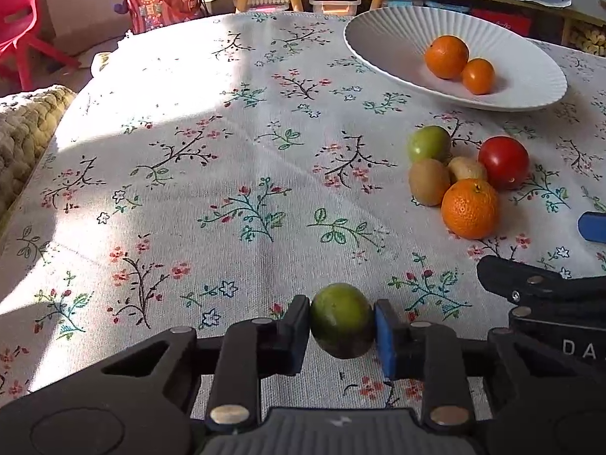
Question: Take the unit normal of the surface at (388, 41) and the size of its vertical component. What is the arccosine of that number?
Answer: 26 degrees.

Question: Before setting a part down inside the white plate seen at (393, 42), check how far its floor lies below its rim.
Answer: 3.5 centimeters.

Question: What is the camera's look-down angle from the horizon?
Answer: 51 degrees.

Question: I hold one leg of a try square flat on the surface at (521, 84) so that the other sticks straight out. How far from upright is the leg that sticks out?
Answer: 26 degrees.

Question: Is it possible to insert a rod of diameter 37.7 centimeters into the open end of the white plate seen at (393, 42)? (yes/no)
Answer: No.

